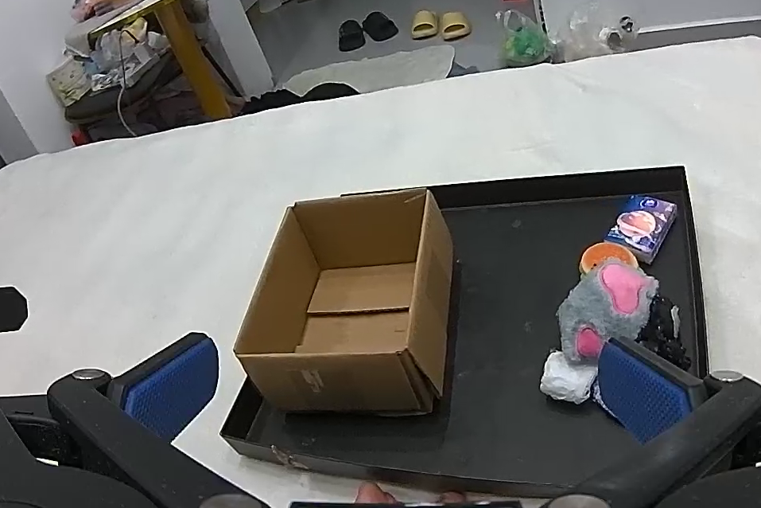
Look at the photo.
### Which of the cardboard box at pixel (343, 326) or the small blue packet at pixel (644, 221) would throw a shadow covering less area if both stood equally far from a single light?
the small blue packet

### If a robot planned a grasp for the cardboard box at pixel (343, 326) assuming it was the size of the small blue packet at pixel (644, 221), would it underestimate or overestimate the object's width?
underestimate

